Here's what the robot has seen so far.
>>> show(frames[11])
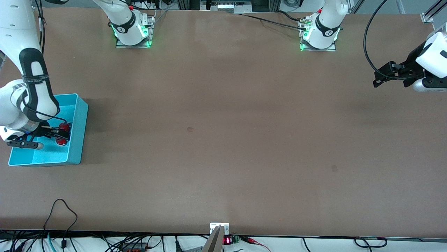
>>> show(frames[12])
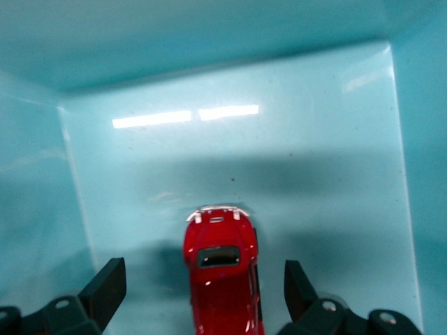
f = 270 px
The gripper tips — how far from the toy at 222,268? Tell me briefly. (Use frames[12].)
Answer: Distance from the fingertips to the toy at 222,268: 2.1 cm.
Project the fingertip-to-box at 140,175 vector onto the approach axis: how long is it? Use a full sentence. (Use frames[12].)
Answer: Along the gripper's pointing direction, the box at 140,175 lies ahead of the fingertips by 2.2 cm.
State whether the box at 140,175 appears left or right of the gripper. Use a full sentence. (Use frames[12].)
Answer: Compared with the jaws, the box at 140,175 is off to the left.
